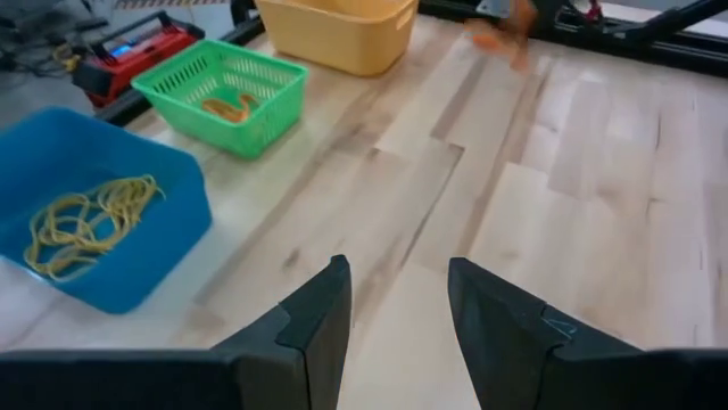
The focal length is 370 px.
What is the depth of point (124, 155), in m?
0.34
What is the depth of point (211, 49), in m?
0.43
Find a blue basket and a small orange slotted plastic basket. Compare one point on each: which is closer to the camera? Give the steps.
Blue basket: at (66, 152), depth ≈ 35.2 cm
Small orange slotted plastic basket: at (347, 34), depth ≈ 42.9 cm
Compare the depths: 35.2 < 42.9
Closer: blue basket
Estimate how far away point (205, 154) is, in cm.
39.0
